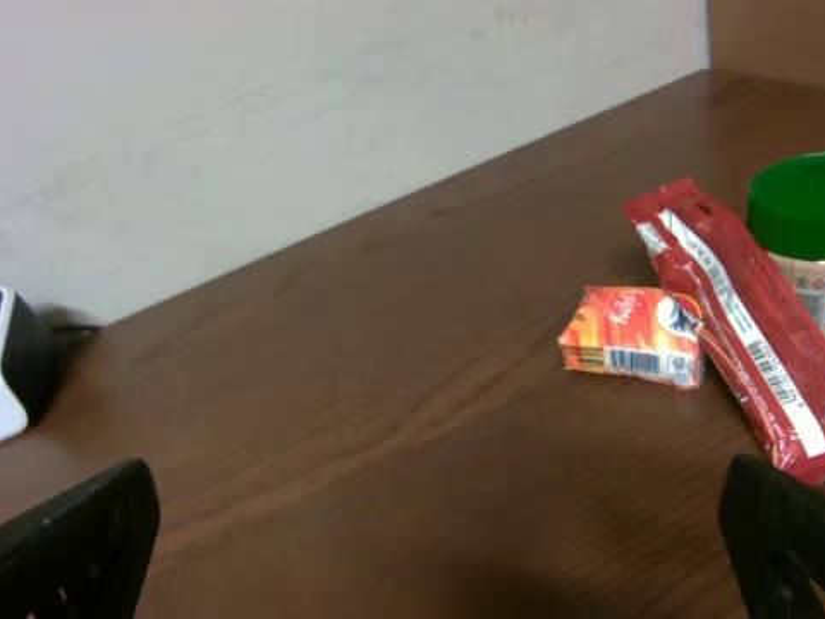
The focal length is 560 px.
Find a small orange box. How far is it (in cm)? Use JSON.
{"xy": [628, 337], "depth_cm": 29.6}
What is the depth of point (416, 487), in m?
0.294
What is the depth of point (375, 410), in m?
0.352
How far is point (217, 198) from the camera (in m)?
0.543
